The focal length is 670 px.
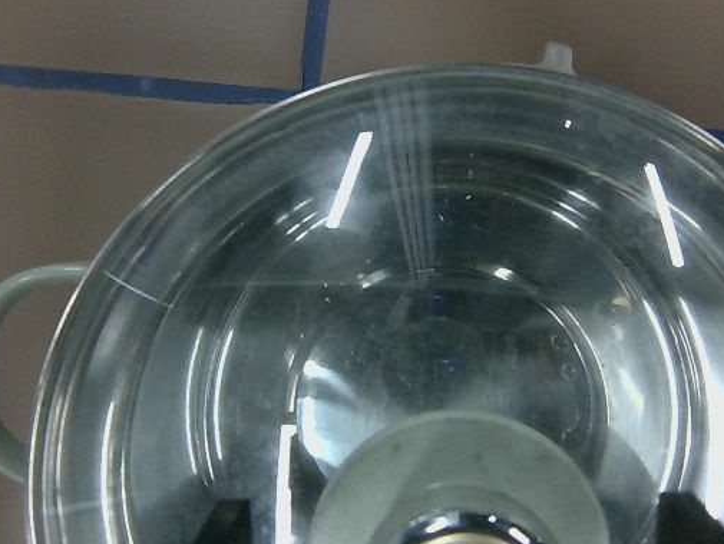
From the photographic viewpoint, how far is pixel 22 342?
33.8cm

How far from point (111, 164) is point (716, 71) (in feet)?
0.95

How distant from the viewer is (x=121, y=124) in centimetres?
32.8

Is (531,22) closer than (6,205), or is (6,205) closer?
(531,22)

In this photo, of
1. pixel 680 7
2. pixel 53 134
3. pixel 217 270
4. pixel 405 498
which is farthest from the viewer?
pixel 53 134

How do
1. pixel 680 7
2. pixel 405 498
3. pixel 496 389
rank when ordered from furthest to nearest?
pixel 680 7
pixel 496 389
pixel 405 498

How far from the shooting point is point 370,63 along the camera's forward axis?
316 millimetres

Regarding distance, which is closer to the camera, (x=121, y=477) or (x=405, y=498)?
(x=405, y=498)

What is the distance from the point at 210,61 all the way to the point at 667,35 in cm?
21.6

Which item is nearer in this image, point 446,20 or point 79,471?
point 79,471

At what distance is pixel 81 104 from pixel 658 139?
0.27 m

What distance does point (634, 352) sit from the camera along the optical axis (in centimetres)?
22.3

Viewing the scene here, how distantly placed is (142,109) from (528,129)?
0.21 meters

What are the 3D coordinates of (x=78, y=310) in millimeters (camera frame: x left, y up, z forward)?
(76, -10, 184)

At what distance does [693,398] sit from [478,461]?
0.343 feet

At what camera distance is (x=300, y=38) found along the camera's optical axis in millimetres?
318

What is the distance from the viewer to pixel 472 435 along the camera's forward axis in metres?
0.15

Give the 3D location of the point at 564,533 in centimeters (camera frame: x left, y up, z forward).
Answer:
(-4.5, -5.9, 14.8)

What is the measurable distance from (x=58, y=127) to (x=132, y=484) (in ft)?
0.66

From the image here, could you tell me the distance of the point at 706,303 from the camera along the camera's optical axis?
0.644ft

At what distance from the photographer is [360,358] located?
235 mm

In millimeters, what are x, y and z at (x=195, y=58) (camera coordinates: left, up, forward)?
(79, 102, 323)

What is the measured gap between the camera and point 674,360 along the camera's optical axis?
21.3 centimetres
